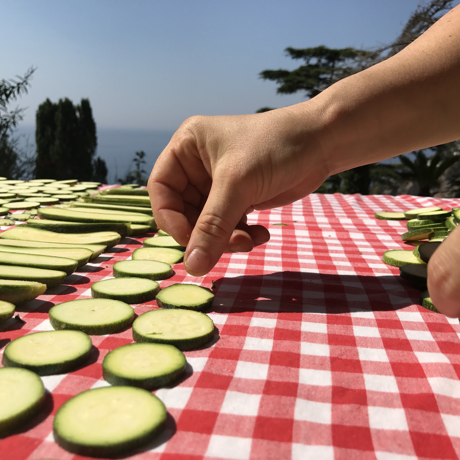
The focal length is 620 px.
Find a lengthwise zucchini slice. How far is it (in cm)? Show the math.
Pixel: (92, 216)
Edge pixels: (38, 213), (154, 221)
Size in pixels = sqrt((154 - 38)^2 + (221 - 213)^2) = 116 px
True size ≈ 12.2 cm
Depth = focal length * true size / size in pixels = 620 * 12.2 / 116 = 65.2 cm
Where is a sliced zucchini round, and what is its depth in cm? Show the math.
Pixel: (49, 352)
Edge pixels: (2, 357), (90, 347)
Size in pixels = sqrt((90 - 2)^2 + (357 - 347)^2) = 89 px
True size ≈ 5.1 cm
Depth = focal length * true size / size in pixels = 620 * 5.1 / 89 = 35.5 cm
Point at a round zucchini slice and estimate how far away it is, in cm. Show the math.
Pixel: (91, 316)
Edge pixels: (50, 316), (134, 316)
Size in pixels = 134 - 50 = 84 px
True size ≈ 5.4 cm
Depth = focal length * true size / size in pixels = 620 * 5.4 / 84 = 39.9 cm
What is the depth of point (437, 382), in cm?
35.6
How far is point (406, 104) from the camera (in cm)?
45.6
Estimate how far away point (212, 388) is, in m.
0.348
